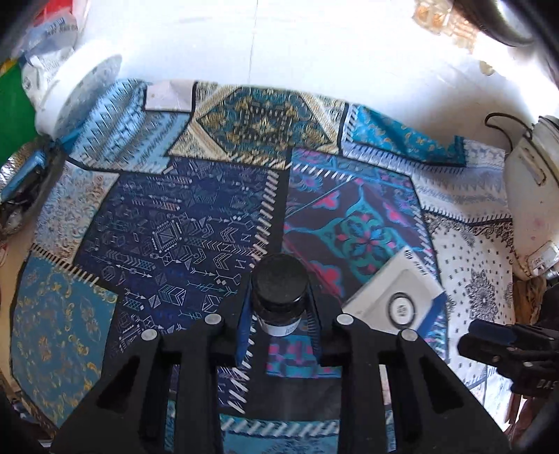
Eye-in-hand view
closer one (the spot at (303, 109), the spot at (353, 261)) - the spot at (353, 261)
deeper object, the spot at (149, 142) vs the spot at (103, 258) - the spot at (149, 142)
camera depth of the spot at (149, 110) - 269 millimeters
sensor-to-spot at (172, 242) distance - 178 millimeters
